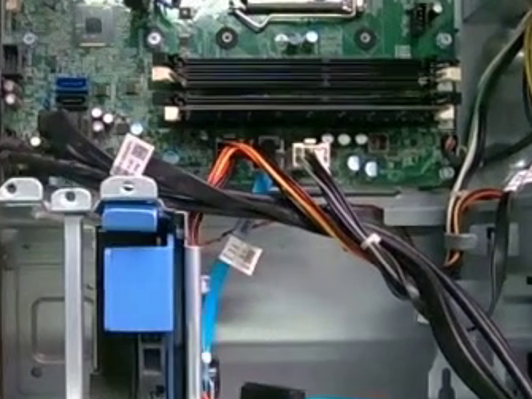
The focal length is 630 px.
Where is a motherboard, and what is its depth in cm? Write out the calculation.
Position in the image: (197, 0)
Opposite edges: (2, 23), (454, 23)
Size in pixels = 454 - 2 = 452 px
Physical size ≈ 24.4 cm
Depth = focal length × physical size / size in pixels = 630 × 24.4 / 452 = 34.0 cm
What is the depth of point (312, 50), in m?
0.336
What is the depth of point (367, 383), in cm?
35.3
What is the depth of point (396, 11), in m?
0.338
